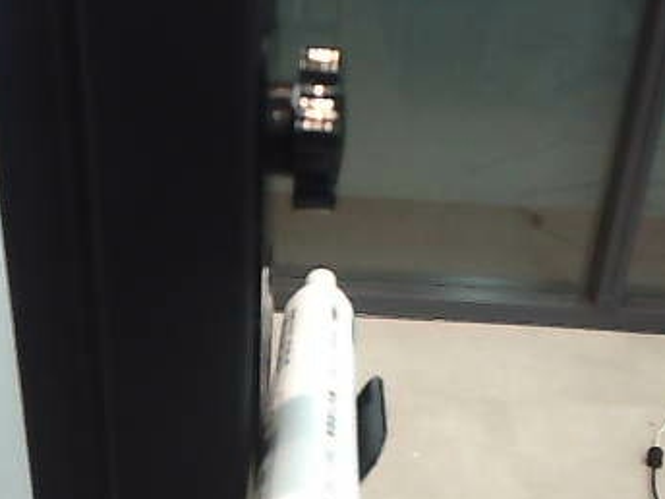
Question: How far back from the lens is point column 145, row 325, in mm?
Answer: 115

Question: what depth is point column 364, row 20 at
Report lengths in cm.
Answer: 162.9

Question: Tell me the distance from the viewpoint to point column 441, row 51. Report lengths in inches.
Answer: 65.0

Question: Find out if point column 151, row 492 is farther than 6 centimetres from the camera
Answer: yes

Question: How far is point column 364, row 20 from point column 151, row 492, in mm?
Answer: 1570

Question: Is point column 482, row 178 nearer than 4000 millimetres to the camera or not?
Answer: yes

